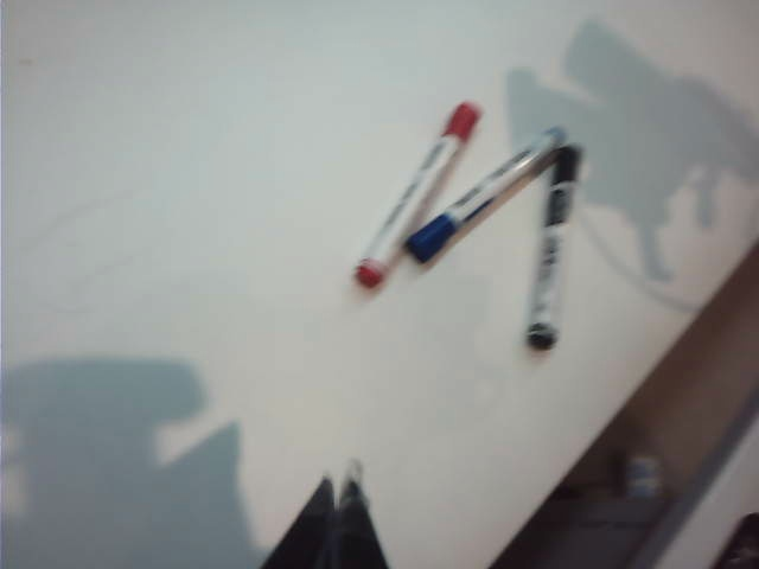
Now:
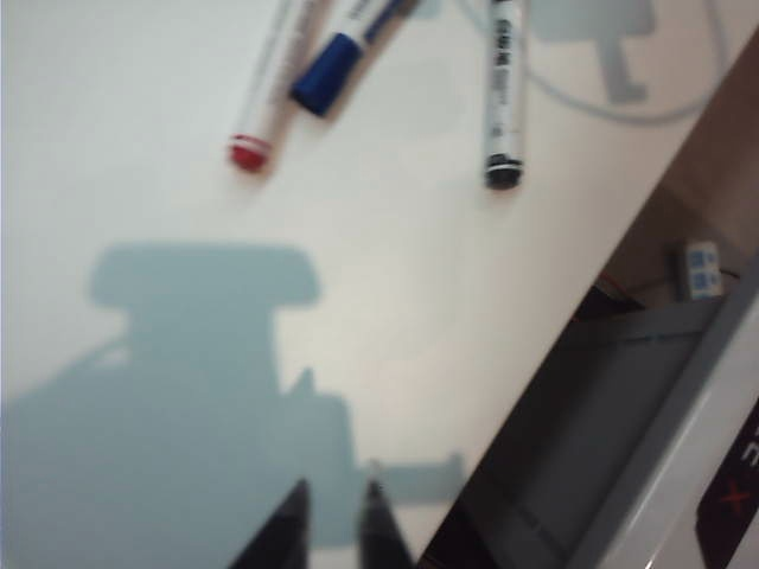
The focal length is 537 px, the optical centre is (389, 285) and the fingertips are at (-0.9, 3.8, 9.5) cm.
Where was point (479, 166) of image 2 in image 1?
[522, 329]
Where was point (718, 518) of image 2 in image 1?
out of view
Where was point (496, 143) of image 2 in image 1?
[538, 315]
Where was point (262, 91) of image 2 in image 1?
[388, 235]
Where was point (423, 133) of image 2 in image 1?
[486, 295]
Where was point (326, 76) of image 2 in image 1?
[433, 239]
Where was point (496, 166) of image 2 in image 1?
[536, 331]
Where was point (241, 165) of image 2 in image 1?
[362, 281]
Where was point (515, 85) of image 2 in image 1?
[557, 280]
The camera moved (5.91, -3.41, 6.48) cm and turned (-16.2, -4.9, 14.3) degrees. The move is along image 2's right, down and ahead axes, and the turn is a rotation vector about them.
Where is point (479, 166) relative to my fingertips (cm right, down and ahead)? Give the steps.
Match in image 1: (522, 329)
Lens distortion: small
With the camera's turn undone = (522, 329) rotated by (16.2, 4.9, -14.3) degrees = (564, 134)
Shift in x = 564 - 479 = 85 px
Pixels from centre = 564 - 389 = 175 px
Depth = (focal length · move right - pixels from centre · move ahead) / shift = (537 · 5.91 - 175 · 6.48) / 85 = (3173.67 - 1134) / 85 = 2039.67 / 85 = 24.0 cm
Right of the camera = (x - centre x) · depth / focal length = (479 - 389) · 24.0 / 537 = 4.0 cm
Down from the camera = (y - centre y) · depth / focal length = (166 - 285) · 24.0 / 537 = -5.3 cm
From the fingertips = (right, down, depth) - fingertips = (4.0, -5.3, 24.0) - (-0.9, 3.8, 9.5) = (4.9, -9.1, 14.5) cm
Between the fingers? no
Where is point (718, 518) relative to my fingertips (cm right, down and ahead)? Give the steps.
Match in image 1: out of view, so can't triangulate
Estimated depth ≈ 24.9 cm
Right of the camera = (x - centre x) · depth / focal length = (718 - 389) · 24.9 / 537 = 15.3 cm
Down from the camera = (y - centre y) · depth / focal length = (518 - 285) · 24.9 / 537 = 10.8 cm
From the fingertips = (right, down, depth) - fingertips = (15.3, 10.8, 24.9) - (-0.9, 3.8, 9.5) = (16.2, 7.0, 15.4) cm
Between the fingers? no
